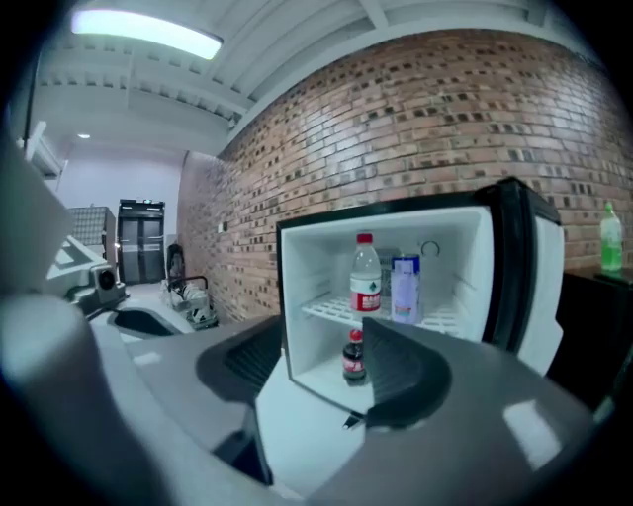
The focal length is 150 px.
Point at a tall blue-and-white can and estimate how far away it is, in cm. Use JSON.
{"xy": [406, 268], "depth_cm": 23.7}
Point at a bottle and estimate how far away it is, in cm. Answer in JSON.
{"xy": [366, 268], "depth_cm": 27.2}
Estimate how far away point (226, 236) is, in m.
1.427
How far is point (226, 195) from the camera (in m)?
1.448
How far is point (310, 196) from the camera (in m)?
0.770
